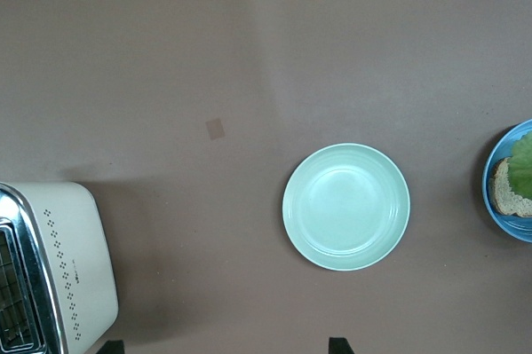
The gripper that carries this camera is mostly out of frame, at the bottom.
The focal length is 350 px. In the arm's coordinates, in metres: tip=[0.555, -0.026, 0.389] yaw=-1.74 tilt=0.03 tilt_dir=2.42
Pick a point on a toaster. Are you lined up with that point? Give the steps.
Toaster: at (41, 299)
Spot straight below the gripper: (248, 227)
Offset right in the image ≈ -0.230 m
Offset up in the image ≈ -0.053 m
Image right, in the arm's axes = (cos(yaw), sin(yaw)) = (cos(-1.74), sin(-1.74)) = (-0.168, -0.986)
Image up, in the arm's axes = (-sin(yaw), cos(yaw)) = (0.986, -0.168)
Move = offset right · image right + offset up · image up = -0.230 · (-0.168, -0.986) + (-0.053) · (0.986, -0.168) = (-0.014, 0.236) m
New position = tip + move = (0.555, -0.026) + (-0.014, 0.236) = (0.541, 0.210) m
Distance to move = √((-0.014)² + 0.236²) = 0.236 m
Lined up (within 0.02 m)? 0.236 ≥ 0.02, so no
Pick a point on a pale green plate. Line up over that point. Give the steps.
Pale green plate: at (347, 195)
Spot straight below the gripper: (248, 227)
Offset right in the image ≈ 0.159 m
Offset up in the image ≈ 0.049 m
Image right, in the arm's axes = (cos(yaw), sin(yaw)) = (cos(-1.74), sin(-1.74)) = (-0.168, -0.986)
Image up, in the arm's axes = (-sin(yaw), cos(yaw)) = (0.986, -0.168)
Move = offset right · image right + offset up · image up = 0.159 · (-0.168, -0.986) + 0.049 · (0.986, -0.168) = (0.022, -0.165) m
New position = tip + move = (0.555, -0.026) + (0.022, -0.165) = (0.577, -0.191) m
Distance to move = √(0.022² + (-0.165)²) = 0.166 m
Lined up already (within 0.02 m)? 0.166 ≥ 0.02, so no
